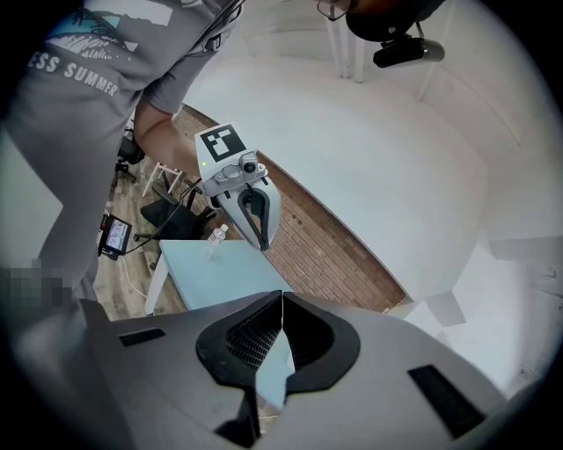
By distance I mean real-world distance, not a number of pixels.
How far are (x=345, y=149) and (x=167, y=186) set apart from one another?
2673mm

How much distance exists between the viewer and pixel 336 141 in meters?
0.88

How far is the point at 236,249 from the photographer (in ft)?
3.09

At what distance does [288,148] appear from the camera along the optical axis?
3.429 ft

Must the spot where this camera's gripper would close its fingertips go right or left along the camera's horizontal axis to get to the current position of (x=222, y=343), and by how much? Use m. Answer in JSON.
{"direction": "left", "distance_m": 0.021}

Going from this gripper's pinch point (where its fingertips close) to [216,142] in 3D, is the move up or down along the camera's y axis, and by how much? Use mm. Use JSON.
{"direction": "up", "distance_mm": 178}

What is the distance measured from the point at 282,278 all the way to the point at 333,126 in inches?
52.53

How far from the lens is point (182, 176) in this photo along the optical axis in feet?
5.65

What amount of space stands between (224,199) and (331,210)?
86.0 centimetres

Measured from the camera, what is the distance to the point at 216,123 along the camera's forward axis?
162.6 cm

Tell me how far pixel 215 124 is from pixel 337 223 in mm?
2208

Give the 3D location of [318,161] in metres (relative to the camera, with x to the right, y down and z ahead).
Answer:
(0.277, -0.498, 0.947)

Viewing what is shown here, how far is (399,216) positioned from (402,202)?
98 mm

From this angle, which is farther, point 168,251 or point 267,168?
point 267,168

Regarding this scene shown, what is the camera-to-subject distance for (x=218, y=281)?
598mm

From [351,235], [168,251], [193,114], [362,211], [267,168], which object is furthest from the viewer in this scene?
[193,114]

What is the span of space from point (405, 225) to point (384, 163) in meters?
0.45

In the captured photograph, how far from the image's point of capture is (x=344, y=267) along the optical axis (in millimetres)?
976

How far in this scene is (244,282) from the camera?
732 millimetres

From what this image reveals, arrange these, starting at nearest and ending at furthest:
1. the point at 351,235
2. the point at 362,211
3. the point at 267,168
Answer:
the point at 362,211, the point at 351,235, the point at 267,168

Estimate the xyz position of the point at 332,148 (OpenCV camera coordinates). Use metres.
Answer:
(0.382, -0.594, 0.897)

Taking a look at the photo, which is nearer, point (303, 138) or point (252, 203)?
point (252, 203)

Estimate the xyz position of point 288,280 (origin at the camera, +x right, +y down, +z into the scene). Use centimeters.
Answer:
(4.6, 47.6, 110.8)

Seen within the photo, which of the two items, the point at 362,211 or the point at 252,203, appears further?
the point at 362,211

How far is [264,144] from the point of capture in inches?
45.03

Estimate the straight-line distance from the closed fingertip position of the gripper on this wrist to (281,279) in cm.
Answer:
106.2

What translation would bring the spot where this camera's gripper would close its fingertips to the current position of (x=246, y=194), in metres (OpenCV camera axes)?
(-0.049, -0.102, 0.095)
